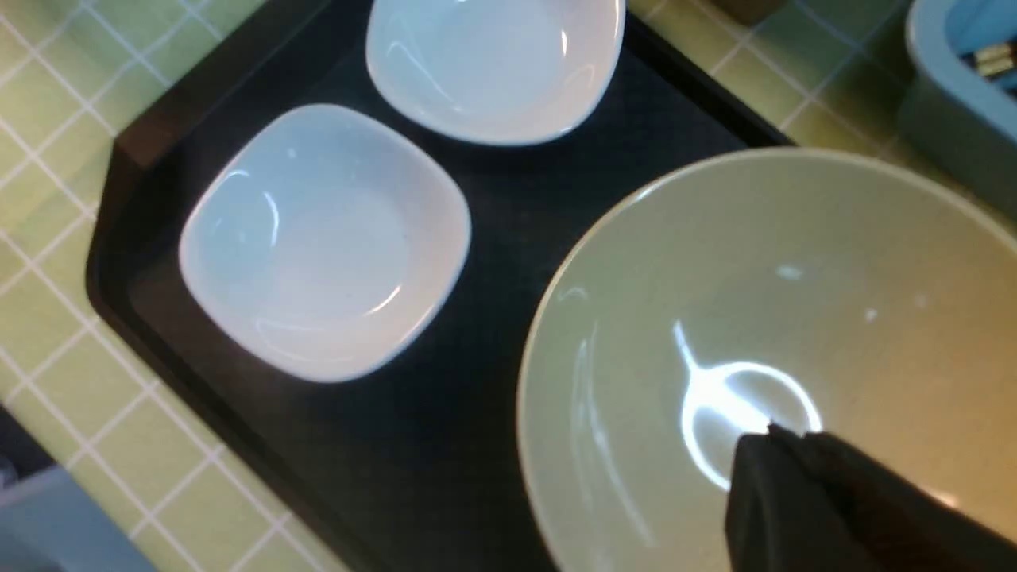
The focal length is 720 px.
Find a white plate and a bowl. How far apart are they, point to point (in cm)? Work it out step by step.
White plate: pixel (326, 237), depth: about 37.3 cm
Bowl: pixel (785, 288), depth: about 32.1 cm
Gap in the image plane: about 22.0 cm
Depth gap = 37.3 - 32.1 = 5.2 cm
Total distance = sqrt(gap in the image plane^2 + depth gap^2) = sqrt(22.0^2 + 5.2^2) = 22.6 cm
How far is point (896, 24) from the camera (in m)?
0.391
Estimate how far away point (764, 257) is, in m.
0.315
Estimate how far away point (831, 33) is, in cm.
39.2
